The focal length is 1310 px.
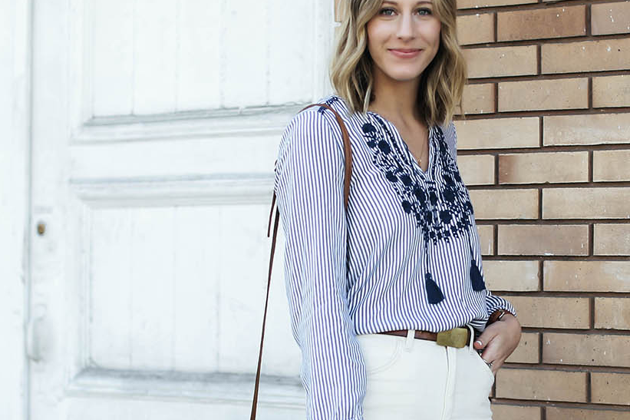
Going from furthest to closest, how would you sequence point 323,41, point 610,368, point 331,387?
point 323,41 → point 610,368 → point 331,387

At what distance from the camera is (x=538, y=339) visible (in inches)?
119

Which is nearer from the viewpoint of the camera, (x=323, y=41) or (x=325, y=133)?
(x=325, y=133)

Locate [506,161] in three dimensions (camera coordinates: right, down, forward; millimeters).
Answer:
(456, -116, 3110)

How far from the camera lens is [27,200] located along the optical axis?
4.07 m

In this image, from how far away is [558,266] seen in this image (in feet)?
9.91

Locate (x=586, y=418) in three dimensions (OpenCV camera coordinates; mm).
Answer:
(623, 479, 2960)

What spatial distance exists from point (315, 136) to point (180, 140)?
5.13 feet

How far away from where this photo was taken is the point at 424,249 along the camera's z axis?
93.1 inches

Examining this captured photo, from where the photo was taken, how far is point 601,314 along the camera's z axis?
2950 mm

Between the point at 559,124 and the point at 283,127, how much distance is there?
0.88 meters

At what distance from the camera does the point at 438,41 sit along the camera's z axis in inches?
98.1

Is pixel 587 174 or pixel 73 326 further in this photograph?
pixel 73 326

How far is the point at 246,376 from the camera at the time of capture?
3.64m

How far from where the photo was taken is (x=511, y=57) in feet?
10.2

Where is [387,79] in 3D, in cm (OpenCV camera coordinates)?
(14, -24, 248)

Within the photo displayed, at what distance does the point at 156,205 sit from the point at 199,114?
294 mm

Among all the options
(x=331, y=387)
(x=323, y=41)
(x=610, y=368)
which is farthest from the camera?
(x=323, y=41)

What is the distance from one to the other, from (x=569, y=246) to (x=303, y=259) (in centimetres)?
98

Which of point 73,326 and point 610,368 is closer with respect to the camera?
point 610,368

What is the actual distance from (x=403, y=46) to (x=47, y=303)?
194cm

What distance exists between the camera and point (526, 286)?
3.06 m

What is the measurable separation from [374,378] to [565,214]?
37.1 inches
